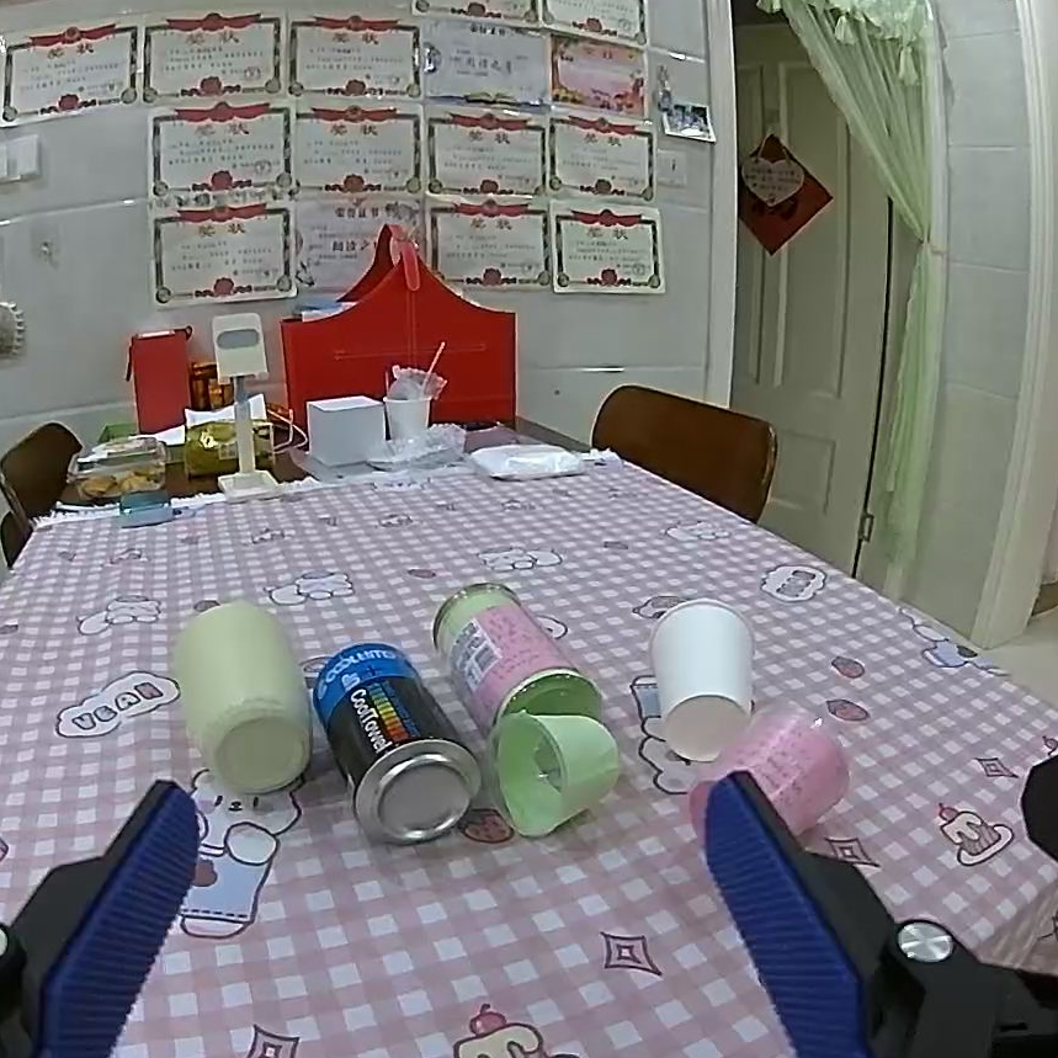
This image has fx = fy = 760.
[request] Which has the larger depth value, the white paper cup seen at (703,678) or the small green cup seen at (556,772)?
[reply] The white paper cup.
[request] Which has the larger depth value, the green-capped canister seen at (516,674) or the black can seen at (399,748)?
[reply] The green-capped canister.
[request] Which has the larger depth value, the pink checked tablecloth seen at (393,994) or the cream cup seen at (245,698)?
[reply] The cream cup.
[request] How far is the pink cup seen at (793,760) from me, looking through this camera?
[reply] Approx. 0.338 meters.
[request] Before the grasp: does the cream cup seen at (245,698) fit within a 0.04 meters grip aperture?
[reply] Nope.
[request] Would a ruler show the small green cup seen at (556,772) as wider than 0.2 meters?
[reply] Nope.
